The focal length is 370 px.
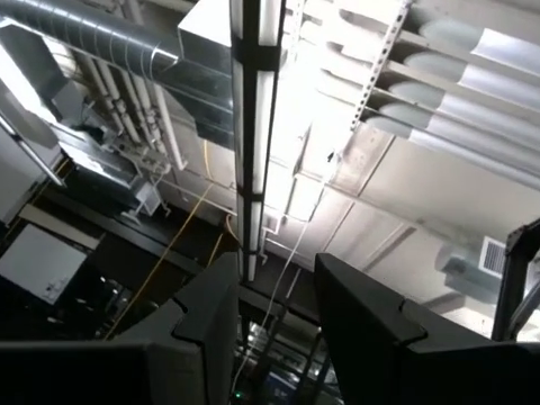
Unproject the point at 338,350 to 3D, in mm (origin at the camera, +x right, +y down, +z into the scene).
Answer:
(16, 35, 88)

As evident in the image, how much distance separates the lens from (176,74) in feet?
7.430

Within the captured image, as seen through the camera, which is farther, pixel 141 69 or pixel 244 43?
pixel 141 69

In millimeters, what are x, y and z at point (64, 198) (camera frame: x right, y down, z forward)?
(-2894, -55, 4914)

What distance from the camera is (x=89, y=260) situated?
4.767 m

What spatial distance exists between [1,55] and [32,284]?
2.962 metres

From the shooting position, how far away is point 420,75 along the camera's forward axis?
5.995 feet

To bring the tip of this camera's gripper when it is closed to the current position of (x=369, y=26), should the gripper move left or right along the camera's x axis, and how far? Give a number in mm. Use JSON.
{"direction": "right", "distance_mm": 444}

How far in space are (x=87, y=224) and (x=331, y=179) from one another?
3.522 meters

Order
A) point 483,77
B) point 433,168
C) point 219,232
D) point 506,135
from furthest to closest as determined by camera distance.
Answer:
point 219,232 > point 433,168 > point 506,135 > point 483,77

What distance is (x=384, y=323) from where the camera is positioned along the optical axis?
0.066 m

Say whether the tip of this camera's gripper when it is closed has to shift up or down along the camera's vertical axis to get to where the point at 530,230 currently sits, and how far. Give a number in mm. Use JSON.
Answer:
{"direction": "down", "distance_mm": 46}

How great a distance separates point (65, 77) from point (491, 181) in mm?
3789

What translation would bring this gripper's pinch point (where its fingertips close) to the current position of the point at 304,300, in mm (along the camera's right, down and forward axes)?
(464, 1346, 4975)

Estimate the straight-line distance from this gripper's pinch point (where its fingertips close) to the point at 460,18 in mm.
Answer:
1804

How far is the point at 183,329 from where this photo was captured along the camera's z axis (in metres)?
0.061

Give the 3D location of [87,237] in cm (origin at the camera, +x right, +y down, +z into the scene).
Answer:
(-253.1, 49.1, 485.0)

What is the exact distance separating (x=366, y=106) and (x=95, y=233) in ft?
13.745

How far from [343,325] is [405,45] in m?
1.925

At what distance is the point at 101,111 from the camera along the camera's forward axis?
3854 mm

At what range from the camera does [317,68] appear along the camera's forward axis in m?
1.961

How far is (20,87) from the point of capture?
3150 mm

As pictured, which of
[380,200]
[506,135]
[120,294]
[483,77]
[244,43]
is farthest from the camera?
[120,294]

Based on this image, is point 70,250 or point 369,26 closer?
point 369,26

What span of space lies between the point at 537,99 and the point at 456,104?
312mm

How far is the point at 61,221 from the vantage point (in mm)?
4824

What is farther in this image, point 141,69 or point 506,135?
point 141,69
